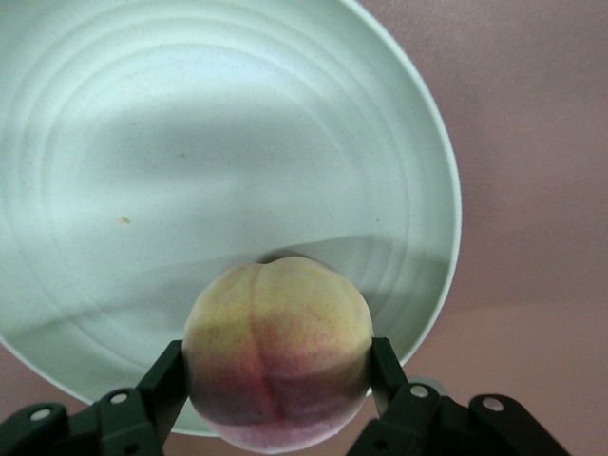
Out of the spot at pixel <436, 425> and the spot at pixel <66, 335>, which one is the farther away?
The spot at pixel <66, 335>.
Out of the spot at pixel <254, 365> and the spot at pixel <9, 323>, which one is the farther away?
The spot at pixel <9, 323>.
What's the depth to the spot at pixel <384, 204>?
16.0 centimeters.
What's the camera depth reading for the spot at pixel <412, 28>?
14.2 centimeters.
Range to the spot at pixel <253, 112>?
15.2 centimeters.
